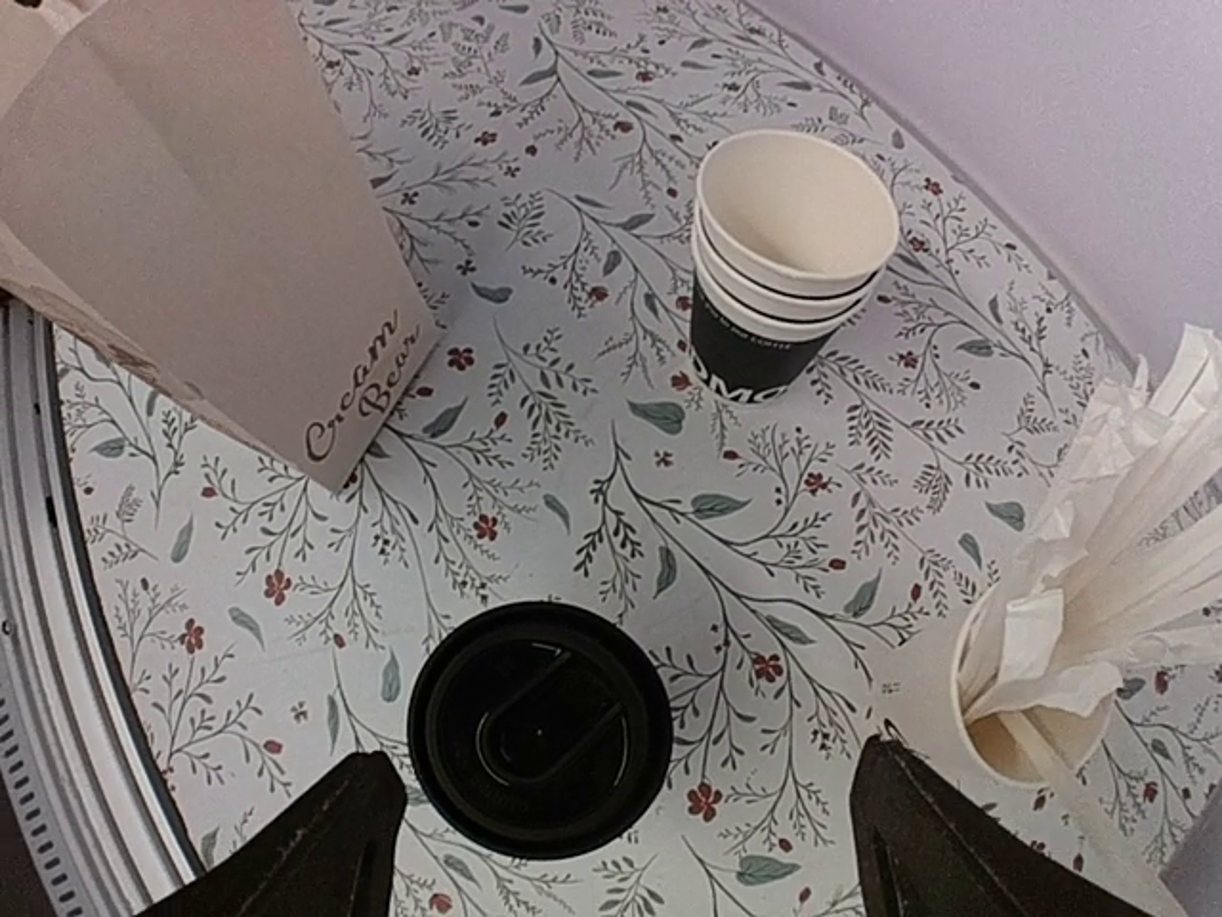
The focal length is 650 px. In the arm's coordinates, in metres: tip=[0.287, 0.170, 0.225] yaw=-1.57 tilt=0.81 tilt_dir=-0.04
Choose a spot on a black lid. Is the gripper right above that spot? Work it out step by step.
Black lid: pixel (541, 734)
Spot straight below the gripper: (607, 743)
Gap right in the picture ≈ -0.020 m
Gap up in the picture ≈ 0.002 m
Picture right, in the arm's axes = (cos(yaw), sin(yaw)) = (cos(-1.57), sin(-1.57)) = (0.001, -1.000)
Picture up, in the arm's axes = (-sin(yaw), cos(yaw)) = (1.000, 0.001)
Move = gap right × picture right + gap up × picture up = -0.020 × (0.001, -1.000) + 0.002 × (1.000, 0.001) = (0.002, 0.020) m
Goal = tip + move = (0.287, 0.170) + (0.002, 0.020) = (0.289, 0.190) m
Distance to move = √(0.002² + 0.020²) = 0.02010 m
Lined up (within 0.02 m)? 0.02010 ≥ 0.02, so no
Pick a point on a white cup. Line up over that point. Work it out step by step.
White cup: pixel (799, 214)
Spot straight below the gripper: (607, 743)
Gap right in the picture ≈ 0.094 m
Gap up in the picture ≈ 0.220 m
Picture right, in the arm's axes = (cos(yaw), sin(yaw)) = (cos(-1.57), sin(-1.57)) = (0.001, -1.000)
Picture up, in the arm's axes = (-sin(yaw), cos(yaw)) = (1.000, 0.001)
Move = gap right × picture right + gap up × picture up = 0.094 × (0.001, -1.000) + 0.220 × (1.000, 0.001) = (0.220, -0.094) m
Goal = tip + move = (0.287, 0.170) + (0.220, -0.094) = (0.507, 0.076) m
Distance to move = √(0.220² + (-0.094)²) = 0.239 m
Lined up before the move (within 0.02 m)? 0.239 ≥ 0.02, so no
